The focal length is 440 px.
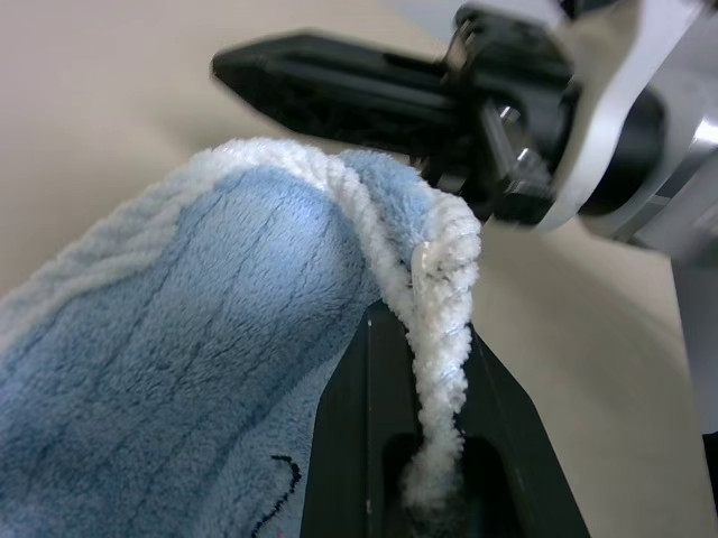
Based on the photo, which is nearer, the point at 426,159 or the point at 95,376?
the point at 95,376

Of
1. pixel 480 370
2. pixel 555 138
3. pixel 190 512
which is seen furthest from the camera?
pixel 555 138

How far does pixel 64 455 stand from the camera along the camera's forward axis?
0.080 meters

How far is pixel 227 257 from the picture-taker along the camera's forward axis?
0.092 m

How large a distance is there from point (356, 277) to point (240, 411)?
37 mm

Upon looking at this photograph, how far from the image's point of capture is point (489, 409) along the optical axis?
2.40 inches

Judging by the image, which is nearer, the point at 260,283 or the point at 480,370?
the point at 480,370

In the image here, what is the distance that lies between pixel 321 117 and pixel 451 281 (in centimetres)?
7.4

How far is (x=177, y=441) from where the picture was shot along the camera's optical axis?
0.088m

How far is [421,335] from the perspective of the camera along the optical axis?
0.069 m

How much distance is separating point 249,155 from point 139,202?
27 mm

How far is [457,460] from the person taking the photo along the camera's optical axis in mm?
58

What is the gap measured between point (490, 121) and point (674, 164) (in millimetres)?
70

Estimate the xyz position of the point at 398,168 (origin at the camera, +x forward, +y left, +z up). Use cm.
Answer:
(10.2, -0.9, 2.4)

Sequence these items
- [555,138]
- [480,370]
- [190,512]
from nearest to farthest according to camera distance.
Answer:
[480,370], [190,512], [555,138]

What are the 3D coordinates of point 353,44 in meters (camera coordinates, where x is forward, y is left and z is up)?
(0.131, 0.002, 0.068)

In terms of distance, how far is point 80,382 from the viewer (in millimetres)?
79

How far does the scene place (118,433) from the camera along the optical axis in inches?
3.27

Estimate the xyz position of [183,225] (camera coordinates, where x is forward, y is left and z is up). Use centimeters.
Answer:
(9.1, 3.6, 0.9)

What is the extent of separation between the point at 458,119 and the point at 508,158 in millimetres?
31

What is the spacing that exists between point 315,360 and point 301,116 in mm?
70

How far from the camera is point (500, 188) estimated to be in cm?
9.6

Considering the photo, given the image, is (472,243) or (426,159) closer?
(472,243)
